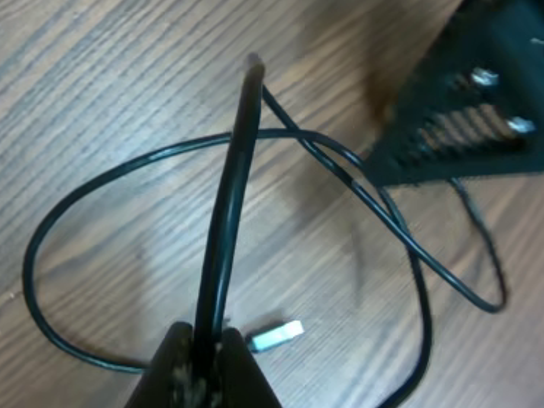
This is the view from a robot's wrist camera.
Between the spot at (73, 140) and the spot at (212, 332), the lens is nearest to the spot at (212, 332).
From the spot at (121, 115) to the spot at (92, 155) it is 3 centimeters.
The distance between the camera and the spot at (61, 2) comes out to 26 centimeters.
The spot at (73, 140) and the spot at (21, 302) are 9 centimeters apart.
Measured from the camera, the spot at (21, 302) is 24 centimeters away.
